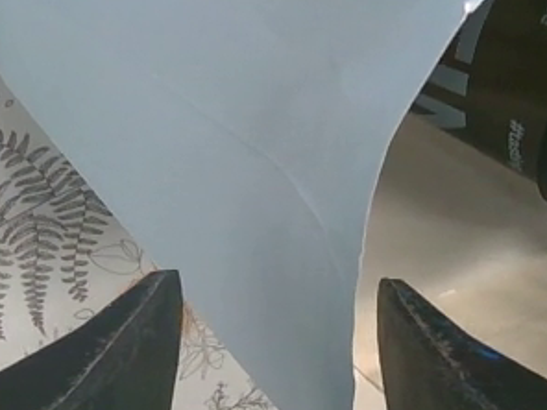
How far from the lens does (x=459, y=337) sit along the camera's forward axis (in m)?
0.107

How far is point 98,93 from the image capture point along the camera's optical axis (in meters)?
0.205

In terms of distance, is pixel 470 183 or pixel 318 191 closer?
pixel 318 191

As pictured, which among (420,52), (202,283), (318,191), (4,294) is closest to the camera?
(420,52)

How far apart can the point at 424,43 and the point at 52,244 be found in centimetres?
26.6

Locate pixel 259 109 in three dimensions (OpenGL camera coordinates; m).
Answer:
(-0.003, 0.018, -0.141)

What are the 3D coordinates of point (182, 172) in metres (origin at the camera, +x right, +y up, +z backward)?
(-0.022, 0.008, -0.175)

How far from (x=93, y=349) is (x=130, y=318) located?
0.014 metres

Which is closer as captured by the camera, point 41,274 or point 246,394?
point 41,274

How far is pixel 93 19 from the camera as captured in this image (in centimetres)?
19.6

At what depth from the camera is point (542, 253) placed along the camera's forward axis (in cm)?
24.6

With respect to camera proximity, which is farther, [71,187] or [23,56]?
[71,187]

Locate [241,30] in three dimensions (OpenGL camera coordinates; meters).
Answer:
(-0.006, 0.034, -0.140)

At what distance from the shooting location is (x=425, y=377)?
0.099 m

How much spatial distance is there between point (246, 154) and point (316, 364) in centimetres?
4.5

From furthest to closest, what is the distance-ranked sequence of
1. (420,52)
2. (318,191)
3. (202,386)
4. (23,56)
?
(202,386) → (23,56) → (318,191) → (420,52)

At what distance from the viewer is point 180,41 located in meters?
0.159

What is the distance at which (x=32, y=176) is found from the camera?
33.3 centimetres

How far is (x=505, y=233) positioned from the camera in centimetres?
25.0

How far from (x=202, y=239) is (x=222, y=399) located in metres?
0.224

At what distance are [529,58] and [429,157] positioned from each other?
0.073m

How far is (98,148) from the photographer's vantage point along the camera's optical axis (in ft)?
0.706

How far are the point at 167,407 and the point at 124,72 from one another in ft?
0.295
